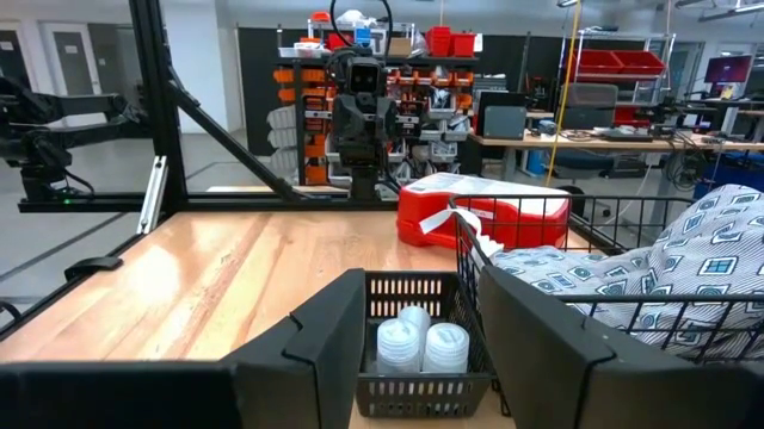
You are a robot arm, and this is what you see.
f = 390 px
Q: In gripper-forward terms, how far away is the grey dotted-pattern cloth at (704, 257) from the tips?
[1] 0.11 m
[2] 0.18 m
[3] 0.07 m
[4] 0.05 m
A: 2
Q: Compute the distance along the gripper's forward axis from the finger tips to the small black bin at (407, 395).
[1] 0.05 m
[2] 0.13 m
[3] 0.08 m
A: 2
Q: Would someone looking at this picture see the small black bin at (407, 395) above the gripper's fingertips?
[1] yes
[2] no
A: 2
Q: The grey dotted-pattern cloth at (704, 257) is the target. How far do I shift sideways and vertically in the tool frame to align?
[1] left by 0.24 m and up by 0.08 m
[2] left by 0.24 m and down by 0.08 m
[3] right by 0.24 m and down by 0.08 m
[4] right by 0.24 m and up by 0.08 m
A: 3
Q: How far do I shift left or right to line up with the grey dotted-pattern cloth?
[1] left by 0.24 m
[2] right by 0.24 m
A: 2
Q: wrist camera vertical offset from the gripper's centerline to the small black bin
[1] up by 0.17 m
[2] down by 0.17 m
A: 2
